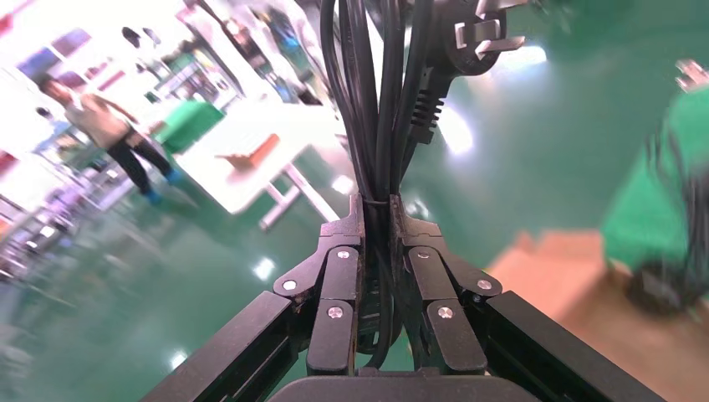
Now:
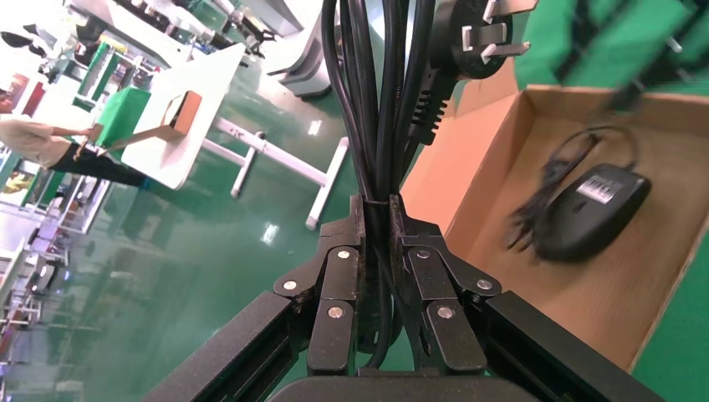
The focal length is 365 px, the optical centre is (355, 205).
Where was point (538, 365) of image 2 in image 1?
on the gripper
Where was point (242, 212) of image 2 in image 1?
[263, 245]
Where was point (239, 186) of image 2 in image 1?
[270, 222]
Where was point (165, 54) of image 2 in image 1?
[244, 83]
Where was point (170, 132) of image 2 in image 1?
[244, 162]
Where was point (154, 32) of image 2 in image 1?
[242, 62]
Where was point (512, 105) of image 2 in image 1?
[592, 275]
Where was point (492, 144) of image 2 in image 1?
[567, 298]
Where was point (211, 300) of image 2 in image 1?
[203, 320]
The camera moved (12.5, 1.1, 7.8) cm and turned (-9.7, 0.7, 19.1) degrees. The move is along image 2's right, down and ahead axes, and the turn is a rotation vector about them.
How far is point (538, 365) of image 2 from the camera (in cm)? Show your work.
Match in image 1: it moves with the camera, so can't triangulate
Depth ≈ 8.8 cm
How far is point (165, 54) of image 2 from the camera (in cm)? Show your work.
Match in image 1: (244, 83)
Lens distortion: small
Corrected for the turn = (244, 83) rotated by (9.7, -0.7, -19.1) degrees = (185, 58)
Parallax in x = 185 - 165 = 20 px
Pixels from centre = 185 - 355 = -170 px
Depth = (focal length * move right - pixels from centre * move ahead) / parallax = (365 * 12.5 - (-170) * 7.8) / 20 = (4562.5 - (-1326)) / 20 = 5888.5 / 20 = 294.4 cm
